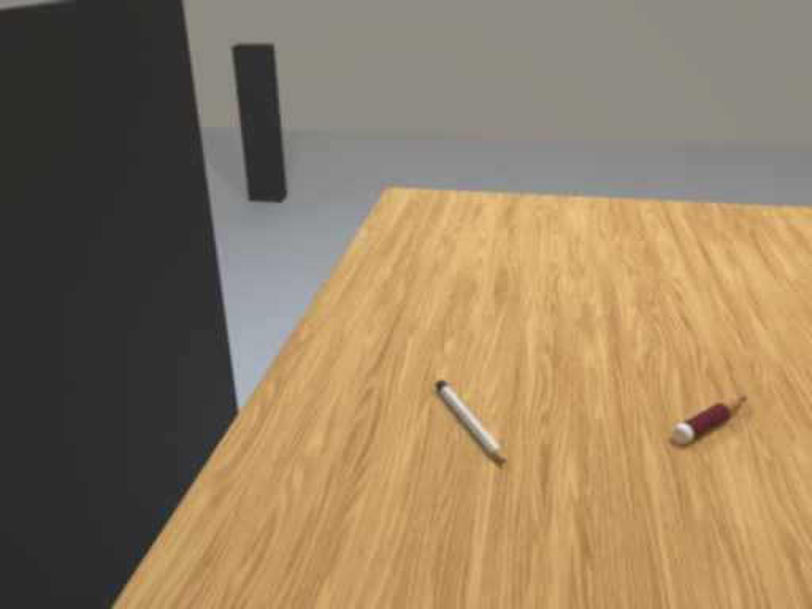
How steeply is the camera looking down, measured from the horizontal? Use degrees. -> 27
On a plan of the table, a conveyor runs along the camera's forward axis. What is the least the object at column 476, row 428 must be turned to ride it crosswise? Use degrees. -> 67
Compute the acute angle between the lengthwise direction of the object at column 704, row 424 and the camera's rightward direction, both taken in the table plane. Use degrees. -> 35
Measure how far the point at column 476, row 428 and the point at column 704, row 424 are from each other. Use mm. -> 183
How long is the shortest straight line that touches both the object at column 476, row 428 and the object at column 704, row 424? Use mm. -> 139
